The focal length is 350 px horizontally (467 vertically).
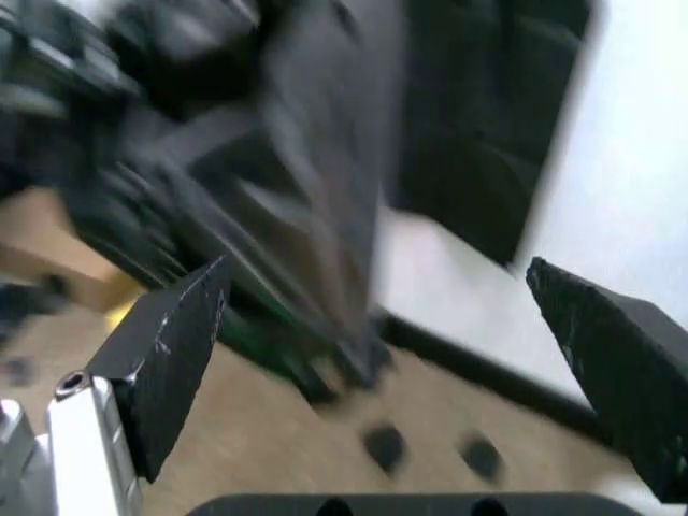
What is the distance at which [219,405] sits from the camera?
538 mm

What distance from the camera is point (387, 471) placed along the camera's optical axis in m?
0.494

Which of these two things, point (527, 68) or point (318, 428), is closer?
point (527, 68)

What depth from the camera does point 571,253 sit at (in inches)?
19.88

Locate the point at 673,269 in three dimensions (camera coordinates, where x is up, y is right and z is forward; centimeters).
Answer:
(-0.7, 45.1, 46.2)

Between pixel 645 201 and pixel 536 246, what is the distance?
0.437ft

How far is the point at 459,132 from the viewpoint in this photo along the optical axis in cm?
48.3

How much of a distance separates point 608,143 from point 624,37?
94 millimetres

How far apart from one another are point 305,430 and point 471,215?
0.345 meters

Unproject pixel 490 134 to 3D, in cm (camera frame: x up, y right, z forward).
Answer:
(12.7, 20.3, 46.2)

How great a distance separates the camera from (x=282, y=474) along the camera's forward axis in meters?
0.475

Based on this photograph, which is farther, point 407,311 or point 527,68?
point 407,311

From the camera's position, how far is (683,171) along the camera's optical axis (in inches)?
16.82

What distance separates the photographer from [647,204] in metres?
0.452

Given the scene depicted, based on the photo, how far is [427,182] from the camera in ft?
1.740

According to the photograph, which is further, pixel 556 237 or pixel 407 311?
pixel 407 311

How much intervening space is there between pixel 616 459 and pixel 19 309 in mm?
983

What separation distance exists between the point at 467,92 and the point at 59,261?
69.5 centimetres

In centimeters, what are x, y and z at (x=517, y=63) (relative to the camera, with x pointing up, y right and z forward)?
(18.3, 22.0, 42.5)

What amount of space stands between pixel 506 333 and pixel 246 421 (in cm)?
43.4

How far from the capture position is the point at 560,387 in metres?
0.574
